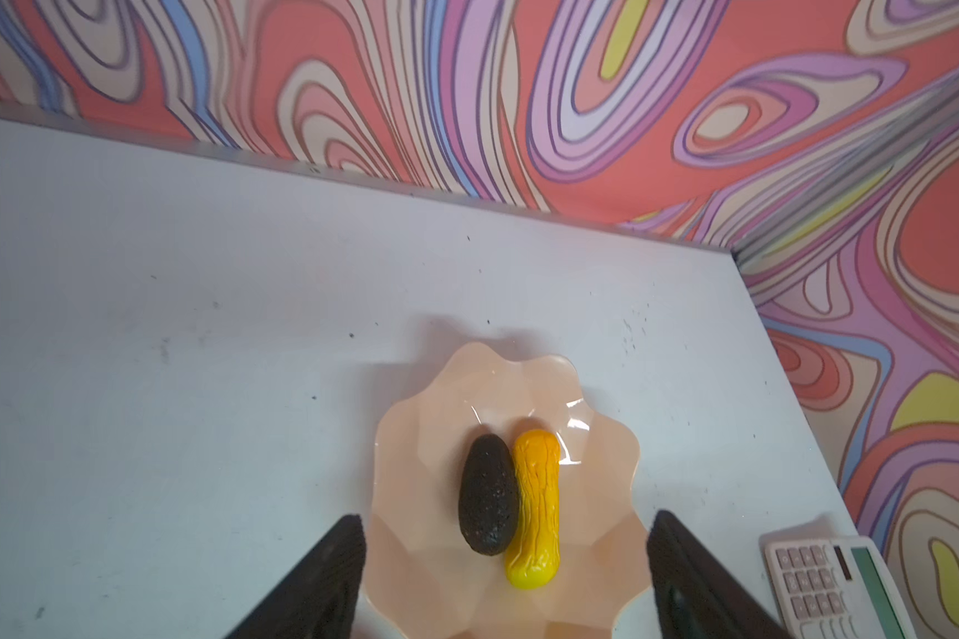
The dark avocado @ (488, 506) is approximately 1.9 inches in width.
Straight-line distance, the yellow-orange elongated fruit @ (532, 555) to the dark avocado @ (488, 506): 2.0 inches.
